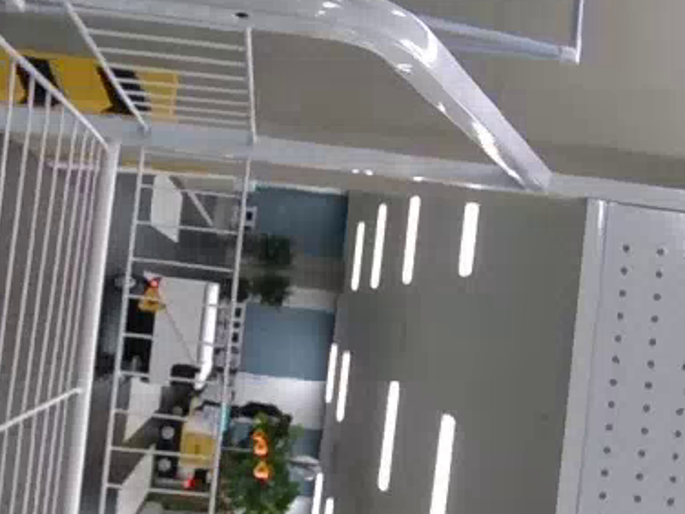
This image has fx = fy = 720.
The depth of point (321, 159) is 0.50 meters.
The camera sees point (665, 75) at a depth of 1.61 meters.
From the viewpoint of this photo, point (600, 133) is 1.59 meters away.
